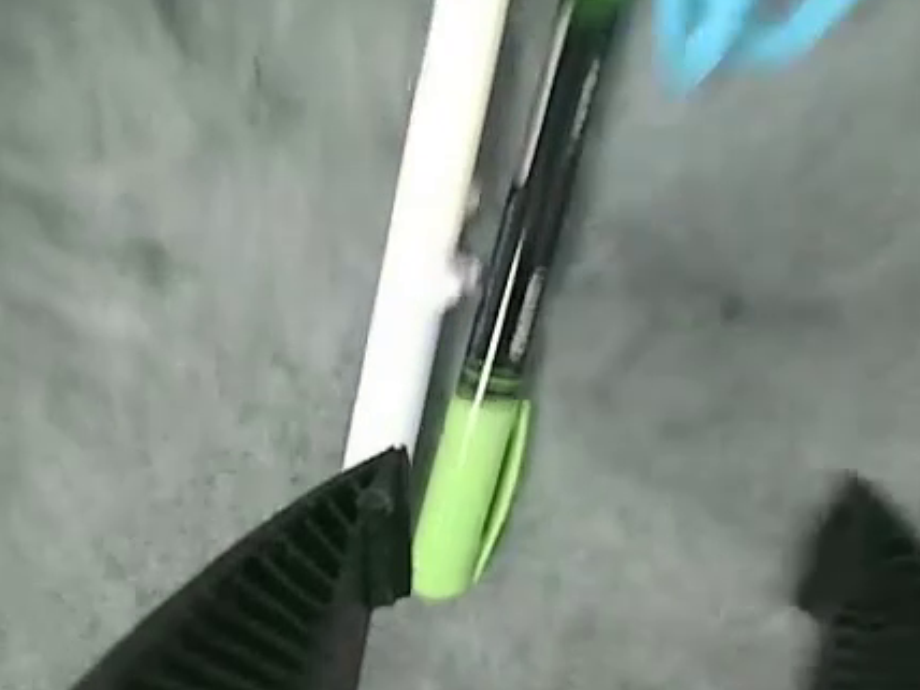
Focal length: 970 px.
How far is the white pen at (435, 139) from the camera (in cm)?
16.6
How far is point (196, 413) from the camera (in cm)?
18.4
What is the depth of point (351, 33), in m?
0.171
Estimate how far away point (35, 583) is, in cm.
19.1
